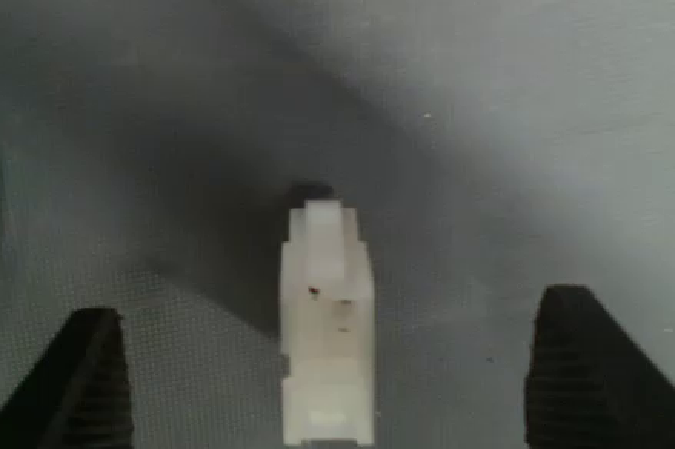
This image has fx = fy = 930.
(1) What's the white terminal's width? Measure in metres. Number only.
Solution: 0.012
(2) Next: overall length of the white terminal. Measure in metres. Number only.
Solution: 0.032
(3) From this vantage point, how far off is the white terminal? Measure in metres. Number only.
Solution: 0.121
